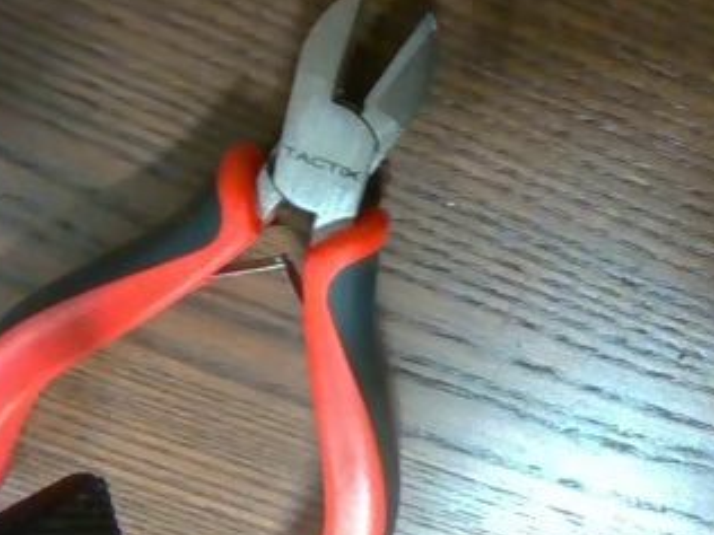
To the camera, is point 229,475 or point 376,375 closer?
point 376,375

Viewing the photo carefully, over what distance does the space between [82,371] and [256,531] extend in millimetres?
42

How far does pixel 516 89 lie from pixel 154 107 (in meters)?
0.052

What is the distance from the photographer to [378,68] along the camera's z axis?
0.103 metres

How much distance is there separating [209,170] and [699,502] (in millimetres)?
99

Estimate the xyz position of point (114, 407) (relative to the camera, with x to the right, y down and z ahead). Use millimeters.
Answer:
(-41, 24, 133)

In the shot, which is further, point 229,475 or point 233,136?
point 229,475

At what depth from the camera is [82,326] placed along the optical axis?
0.113 meters

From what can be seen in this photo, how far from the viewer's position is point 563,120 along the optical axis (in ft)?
0.334

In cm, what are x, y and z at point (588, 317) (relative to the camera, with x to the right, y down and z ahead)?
(3.7, 0.8, 11.3)

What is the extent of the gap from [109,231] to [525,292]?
65 mm

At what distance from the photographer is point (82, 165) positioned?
0.117 meters

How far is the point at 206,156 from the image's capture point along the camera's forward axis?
0.113 metres

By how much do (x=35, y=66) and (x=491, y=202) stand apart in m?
0.069

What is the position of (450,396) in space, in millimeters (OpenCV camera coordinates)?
(16, 21, 122)

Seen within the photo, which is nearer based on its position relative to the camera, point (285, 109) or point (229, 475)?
point (285, 109)

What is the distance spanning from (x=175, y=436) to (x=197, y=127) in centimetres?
5.5

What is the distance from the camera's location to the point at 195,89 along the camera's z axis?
109mm

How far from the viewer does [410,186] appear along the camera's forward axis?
109mm

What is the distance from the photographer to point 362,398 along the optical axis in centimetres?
11.0

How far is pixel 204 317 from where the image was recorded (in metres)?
0.123
